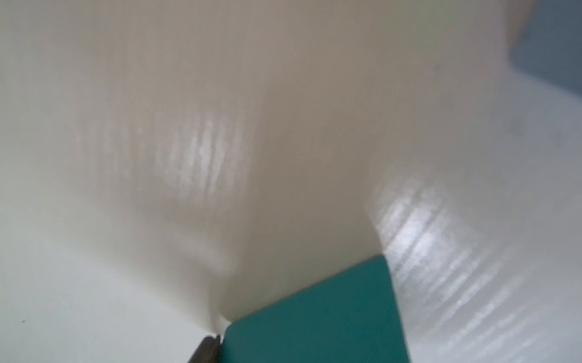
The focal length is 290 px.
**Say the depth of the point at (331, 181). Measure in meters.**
0.064

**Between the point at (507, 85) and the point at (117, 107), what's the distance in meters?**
0.075

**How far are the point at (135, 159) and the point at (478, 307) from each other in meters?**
0.098

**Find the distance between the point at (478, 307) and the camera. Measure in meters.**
0.080

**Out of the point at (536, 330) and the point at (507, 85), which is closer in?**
point at (507, 85)

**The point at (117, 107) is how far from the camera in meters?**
0.060

